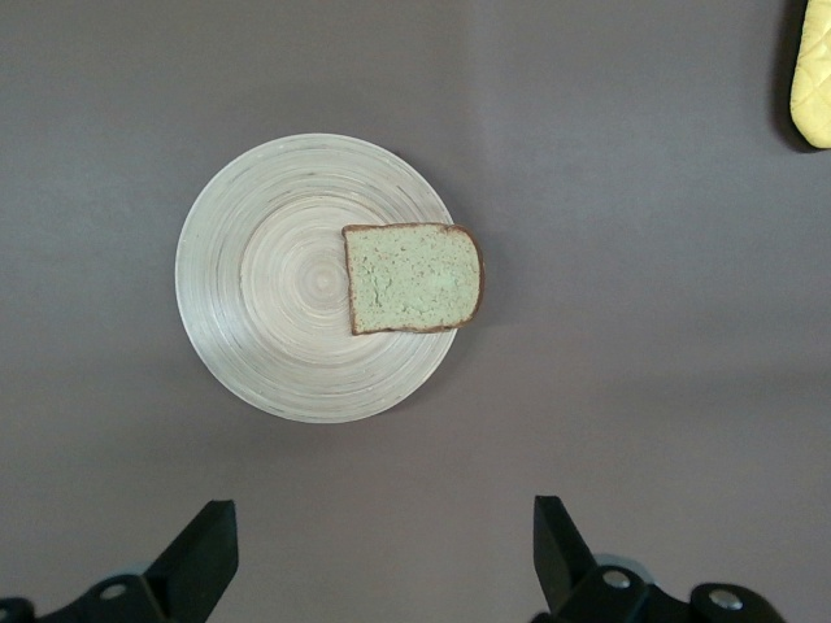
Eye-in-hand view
Hey, the place where the plate seen at (261, 258) is: how would the bread seen at (417, 273) have to move to get there, in the camera's left/right, up/down and forward/back? [cm] Use signs: + is right and up and forward.
[-17.0, +1.9, +3.9]
For grasp planning: is the width of the bread less than 7 cm? Answer yes or no.
No
